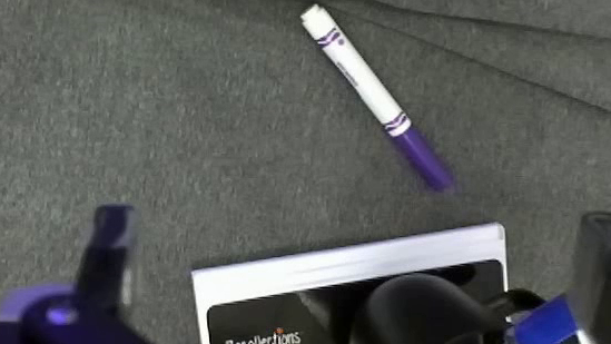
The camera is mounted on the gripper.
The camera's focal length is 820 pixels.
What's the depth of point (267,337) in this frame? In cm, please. It's 50 centimeters away.
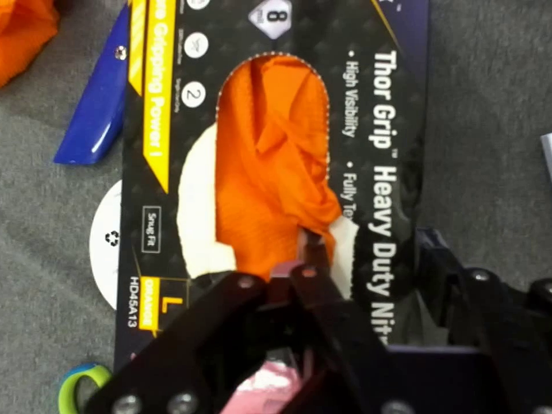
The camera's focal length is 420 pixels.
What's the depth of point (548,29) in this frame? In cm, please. It's 22 centimeters away.
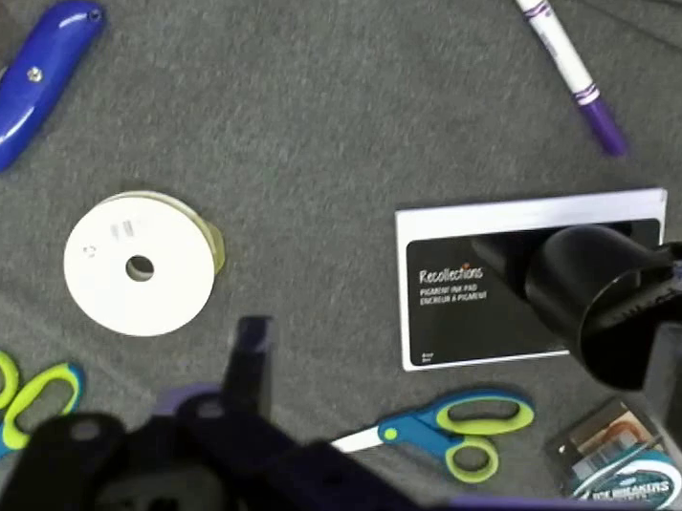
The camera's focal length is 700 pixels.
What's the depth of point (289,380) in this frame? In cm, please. It's 54 centimeters away.
